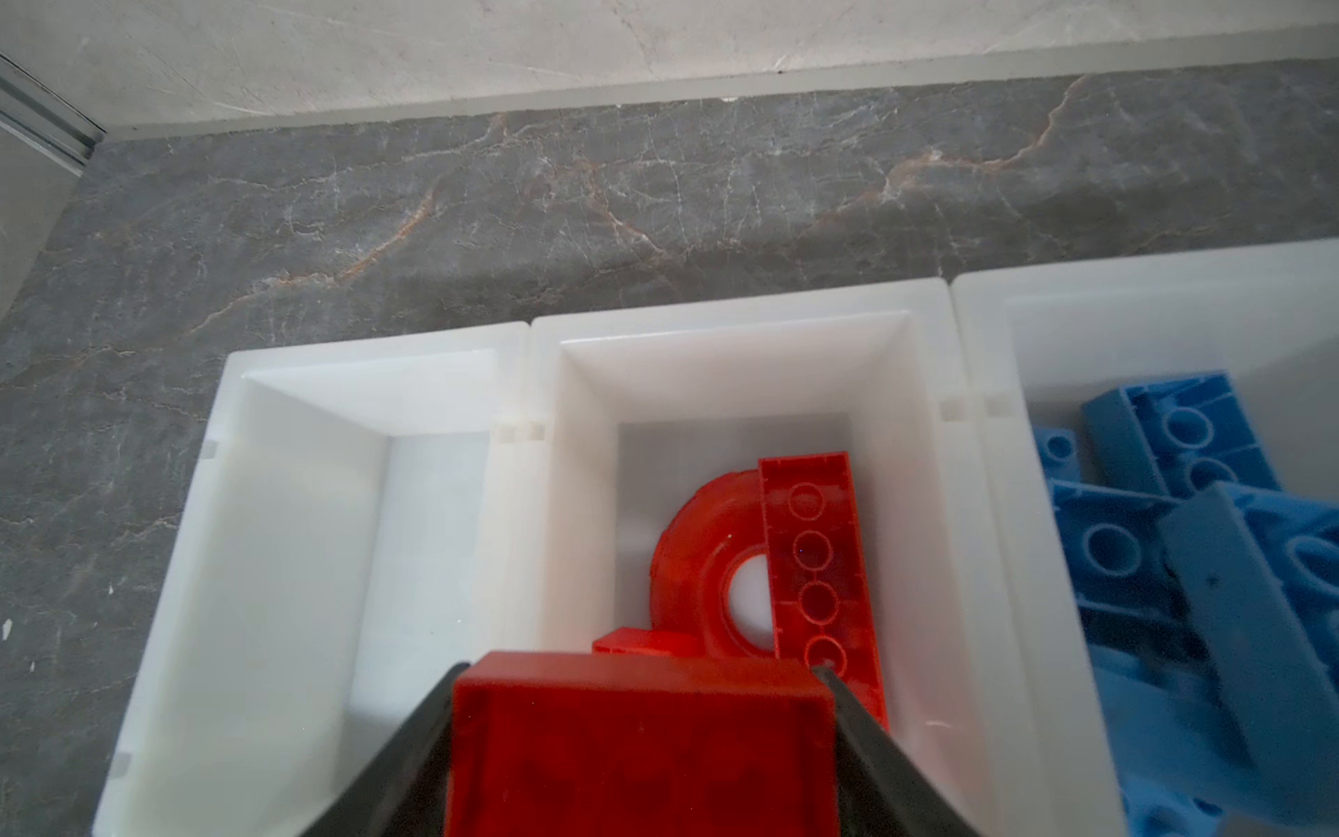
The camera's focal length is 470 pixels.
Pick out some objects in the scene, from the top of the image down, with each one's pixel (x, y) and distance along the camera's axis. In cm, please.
1. blue toy brick: [1056, 448], 15.7 cm
2. white plastic bin: [361, 521], 21.9 cm
3. blue toy brick: [1114, 550], 12.8 cm
4. blue toy brick: [1167, 725], 10.4 cm

